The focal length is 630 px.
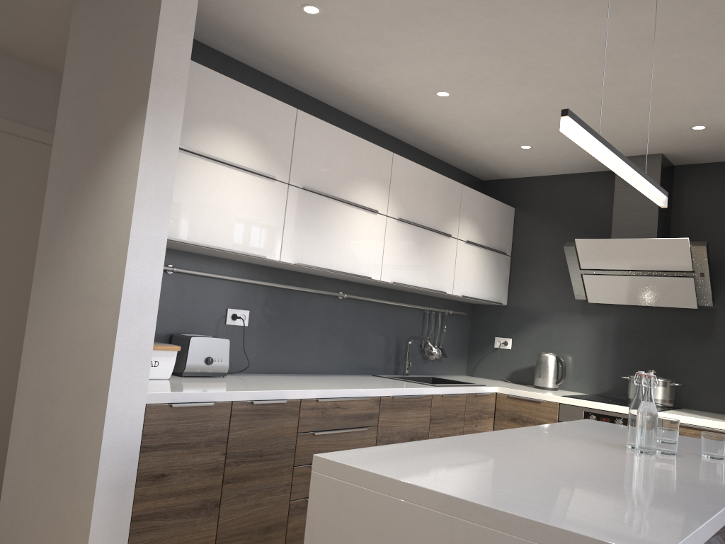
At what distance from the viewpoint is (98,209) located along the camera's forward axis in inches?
95.0

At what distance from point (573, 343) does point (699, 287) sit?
0.98 metres

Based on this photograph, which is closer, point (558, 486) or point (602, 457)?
point (558, 486)

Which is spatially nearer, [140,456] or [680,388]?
[140,456]

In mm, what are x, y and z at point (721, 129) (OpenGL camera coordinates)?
(2062, 816, -3611)

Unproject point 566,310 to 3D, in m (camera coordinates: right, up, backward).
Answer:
(1.53, -0.29, -4.73)

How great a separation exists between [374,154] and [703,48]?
1.75 meters

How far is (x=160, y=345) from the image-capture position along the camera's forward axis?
275 cm

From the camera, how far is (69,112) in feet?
8.82

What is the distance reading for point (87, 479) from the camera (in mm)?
2204

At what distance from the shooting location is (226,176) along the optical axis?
114 inches

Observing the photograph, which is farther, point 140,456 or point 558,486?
point 140,456

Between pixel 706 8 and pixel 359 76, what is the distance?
1.65 metres

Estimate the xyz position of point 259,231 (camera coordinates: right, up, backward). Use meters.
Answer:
(-0.50, 0.20, -3.06)

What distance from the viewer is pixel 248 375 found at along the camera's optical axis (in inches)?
131

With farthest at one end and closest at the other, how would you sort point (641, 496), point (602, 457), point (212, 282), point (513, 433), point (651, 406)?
point (212, 282), point (513, 433), point (651, 406), point (602, 457), point (641, 496)

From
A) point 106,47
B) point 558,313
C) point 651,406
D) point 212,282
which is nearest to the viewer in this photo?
point 651,406

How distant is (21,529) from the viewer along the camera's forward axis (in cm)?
247

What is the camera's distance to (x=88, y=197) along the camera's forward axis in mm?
2473

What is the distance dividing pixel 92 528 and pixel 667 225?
386cm

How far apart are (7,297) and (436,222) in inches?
105

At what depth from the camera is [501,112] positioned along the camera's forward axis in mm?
3700

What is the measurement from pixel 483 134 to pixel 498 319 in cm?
163
